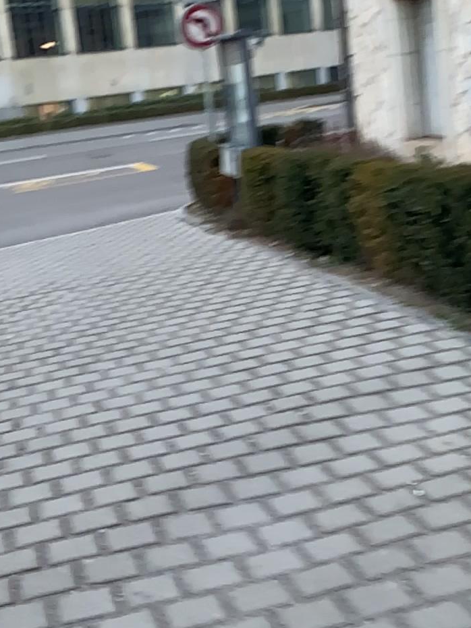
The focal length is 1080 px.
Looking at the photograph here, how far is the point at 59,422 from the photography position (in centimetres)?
495

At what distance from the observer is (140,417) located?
487 centimetres

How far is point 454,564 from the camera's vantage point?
3.18 metres

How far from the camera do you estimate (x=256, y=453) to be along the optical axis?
4292 mm

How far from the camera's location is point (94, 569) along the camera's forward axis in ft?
11.4

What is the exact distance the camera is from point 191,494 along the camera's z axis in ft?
13.1

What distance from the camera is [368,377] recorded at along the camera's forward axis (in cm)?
502
